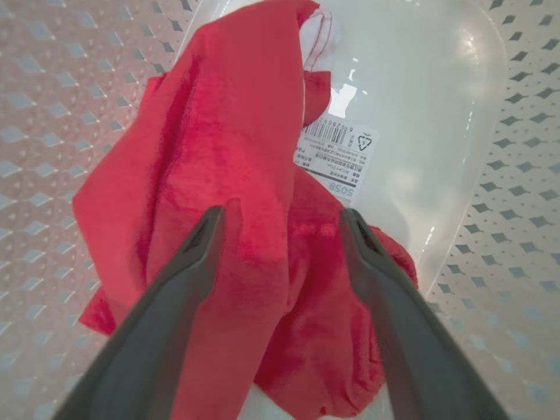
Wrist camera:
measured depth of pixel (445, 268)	20.0 centimeters
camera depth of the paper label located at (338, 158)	18.7 centimeters
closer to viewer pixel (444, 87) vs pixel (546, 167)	pixel (546, 167)
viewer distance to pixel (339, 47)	17.8 centimeters
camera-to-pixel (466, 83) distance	17.8 centimeters
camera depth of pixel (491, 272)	16.7 centimeters
